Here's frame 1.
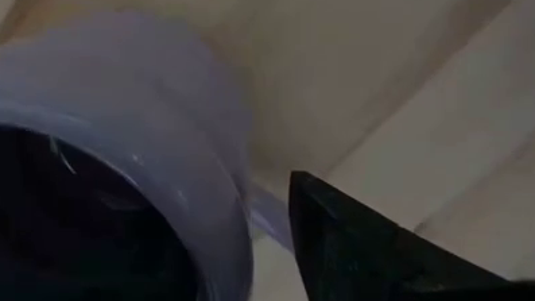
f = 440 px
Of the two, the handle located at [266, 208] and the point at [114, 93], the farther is the handle located at [266, 208].
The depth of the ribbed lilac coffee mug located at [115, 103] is 7.6 cm.
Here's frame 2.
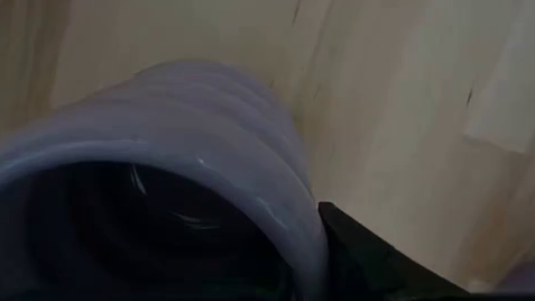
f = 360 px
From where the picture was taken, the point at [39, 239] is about 10.3 cm away.
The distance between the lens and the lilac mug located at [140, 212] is 14.3 cm.
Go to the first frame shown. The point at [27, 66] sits 7.6 cm from the camera.
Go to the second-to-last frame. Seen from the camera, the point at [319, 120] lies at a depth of 17.8 cm.
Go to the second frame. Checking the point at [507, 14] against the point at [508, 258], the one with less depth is the point at [507, 14].
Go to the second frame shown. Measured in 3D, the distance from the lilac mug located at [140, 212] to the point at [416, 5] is 16.0 cm.
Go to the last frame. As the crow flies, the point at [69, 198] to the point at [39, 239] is 1.7 cm.
